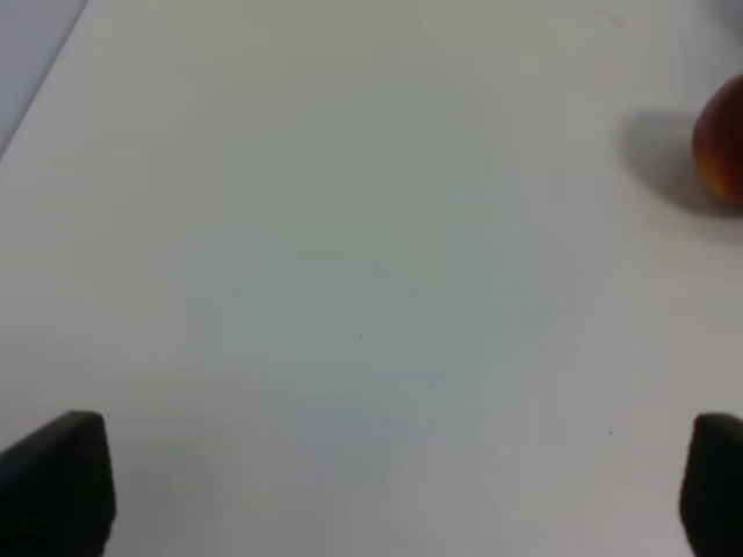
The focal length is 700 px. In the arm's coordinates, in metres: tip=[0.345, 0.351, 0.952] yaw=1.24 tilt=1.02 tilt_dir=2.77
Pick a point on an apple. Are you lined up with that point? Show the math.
Apple: pixel (722, 139)
Where the gripper would land if it went straight down: below the picture
Offset right in the picture ≈ 0.197 m
Offset up in the picture ≈ 0.242 m
Picture right, in the arm's axes = (cos(yaw), sin(yaw)) = (cos(1.24), sin(1.24)) = (0.325, 0.946)
Picture up, in the arm's axes = (-sin(yaw), cos(yaw)) = (-0.946, 0.325)
Move = offset right × picture right + offset up × picture up = 0.197 × (0.325, 0.946) + 0.242 × (-0.946, 0.325) = (-0.165, 0.265) m
Target = tip + move = (0.345, 0.351) + (-0.165, 0.265) = (0.180, 0.616) m
Distance to move = √((-0.165)² + 0.265²) = 0.312 m
Lined up (within 0.02 m)? 0.312 ≥ 0.02, so no
